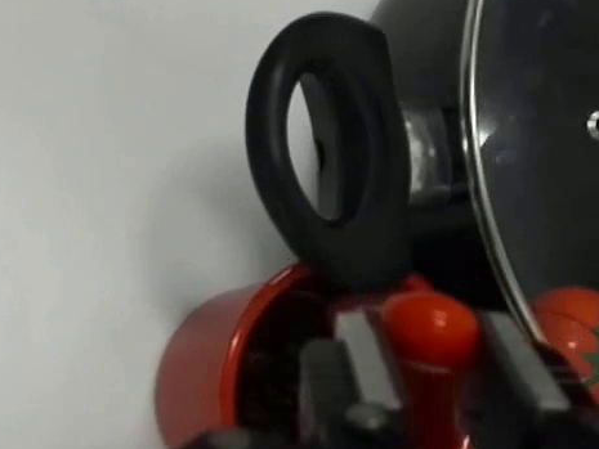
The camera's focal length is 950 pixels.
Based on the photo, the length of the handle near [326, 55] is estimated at 0.076 meters.
